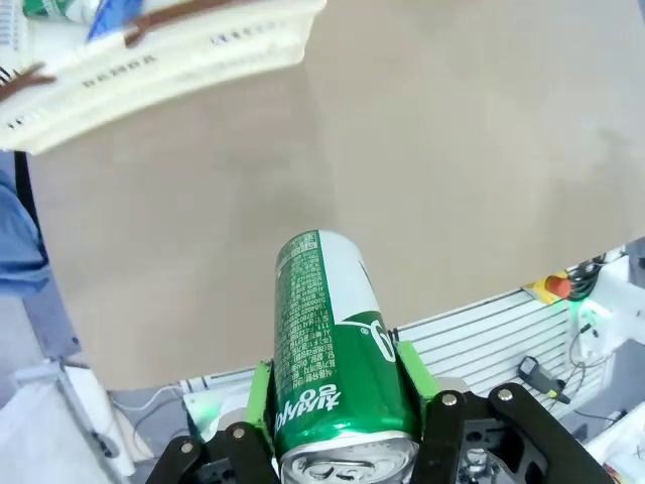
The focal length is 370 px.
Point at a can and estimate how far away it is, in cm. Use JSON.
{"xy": [346, 428], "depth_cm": 10.1}
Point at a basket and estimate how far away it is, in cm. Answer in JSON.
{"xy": [97, 91], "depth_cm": 26.4}
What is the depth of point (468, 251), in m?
0.507
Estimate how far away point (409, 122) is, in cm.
44.6
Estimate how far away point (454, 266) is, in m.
0.506
